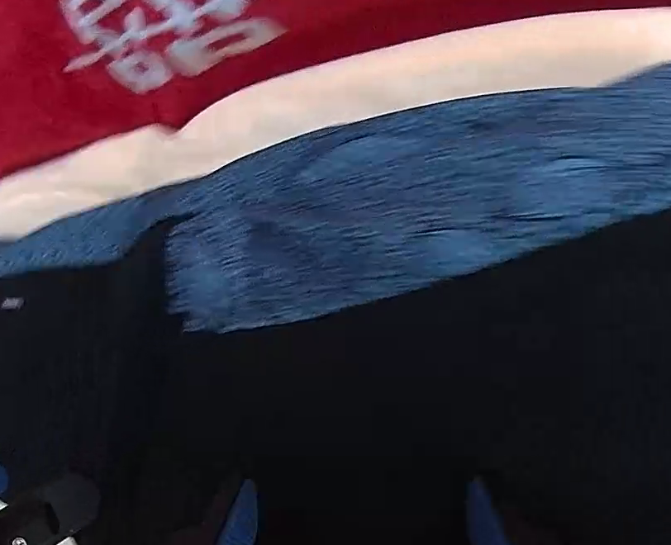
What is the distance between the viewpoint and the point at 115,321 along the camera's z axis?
0.766 feet

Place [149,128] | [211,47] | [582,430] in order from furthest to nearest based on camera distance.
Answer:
[149,128]
[211,47]
[582,430]

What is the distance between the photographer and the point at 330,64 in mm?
247

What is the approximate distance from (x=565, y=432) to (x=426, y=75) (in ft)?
0.546

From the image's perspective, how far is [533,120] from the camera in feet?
0.501

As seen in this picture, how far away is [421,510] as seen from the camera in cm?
12.9

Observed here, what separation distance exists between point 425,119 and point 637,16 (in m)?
0.116

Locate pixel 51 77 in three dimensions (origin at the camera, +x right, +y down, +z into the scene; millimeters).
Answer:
(-189, -139, 287)

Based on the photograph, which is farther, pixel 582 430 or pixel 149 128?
pixel 149 128

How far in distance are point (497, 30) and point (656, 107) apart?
9.5 cm

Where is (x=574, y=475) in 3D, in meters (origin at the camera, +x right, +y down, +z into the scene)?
(0.062, 0.051, 0.113)

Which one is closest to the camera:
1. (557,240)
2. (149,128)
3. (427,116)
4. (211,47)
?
(557,240)

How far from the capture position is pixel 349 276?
16.7 cm

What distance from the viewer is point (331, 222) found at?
17.6 cm

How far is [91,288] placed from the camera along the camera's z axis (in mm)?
263

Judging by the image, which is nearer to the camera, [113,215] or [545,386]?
[545,386]

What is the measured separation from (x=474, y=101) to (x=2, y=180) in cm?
41.7

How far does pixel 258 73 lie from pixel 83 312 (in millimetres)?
161

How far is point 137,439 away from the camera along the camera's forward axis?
0.194 meters

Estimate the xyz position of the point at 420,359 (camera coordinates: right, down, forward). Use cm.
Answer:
(2.5, 2.5, 14.7)

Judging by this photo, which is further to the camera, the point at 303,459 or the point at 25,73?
the point at 25,73

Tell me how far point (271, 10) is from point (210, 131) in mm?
90

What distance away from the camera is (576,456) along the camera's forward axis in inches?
4.52
